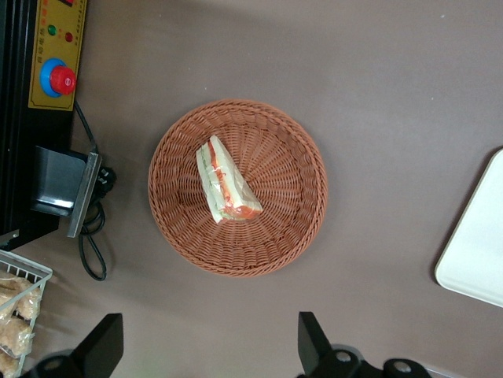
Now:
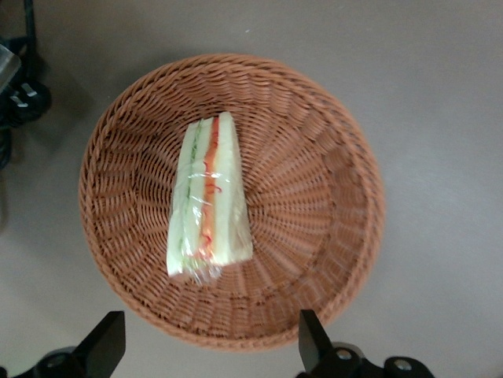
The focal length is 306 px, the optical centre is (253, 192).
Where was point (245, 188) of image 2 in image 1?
[241, 172]
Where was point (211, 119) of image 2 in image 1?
[206, 143]
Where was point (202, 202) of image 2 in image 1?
[218, 182]
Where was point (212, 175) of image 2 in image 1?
[218, 168]
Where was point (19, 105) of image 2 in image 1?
[103, 182]
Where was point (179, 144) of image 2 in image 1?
[195, 164]
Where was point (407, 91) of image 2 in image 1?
[305, 79]
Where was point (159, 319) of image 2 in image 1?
[225, 269]
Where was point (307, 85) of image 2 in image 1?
[246, 103]
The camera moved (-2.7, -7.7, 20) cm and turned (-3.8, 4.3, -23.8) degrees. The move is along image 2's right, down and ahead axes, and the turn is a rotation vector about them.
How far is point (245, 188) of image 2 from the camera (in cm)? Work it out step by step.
Same point in image 1: (241, 172)
Lens distortion: small
With the camera's turn undone = (241, 172) rotated by (3.8, -4.3, 23.8) degrees = (232, 144)
Disparity in y = 144 − 188 = -44 px
Pixels from centre = 144 − 192 = -48 px
Depth = (focal length × move down − pixels from centre × move ahead) / disparity = (306 × (-7.7) − (-48) × 20) / (-44) = (-2356.2 − (-960)) / (-44) = -1396.2 / (-44) = 31.7 cm
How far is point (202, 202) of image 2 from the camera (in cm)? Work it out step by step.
Same point in image 1: (218, 182)
Lens distortion: small
With the camera's turn undone = (218, 182) rotated by (3.8, -4.3, 23.8) degrees = (206, 144)
Disparity in y = 144 − 202 = -58 px
Pixels from centre = 144 − 192 = -48 px
Depth = (focal length × move down − pixels from centre × move ahead) / disparity = (306 × (-7.7) − (-48) × 20) / (-58) = (-2356.2 − (-960)) / (-58) = -1396.2 / (-58) = 24.1 cm
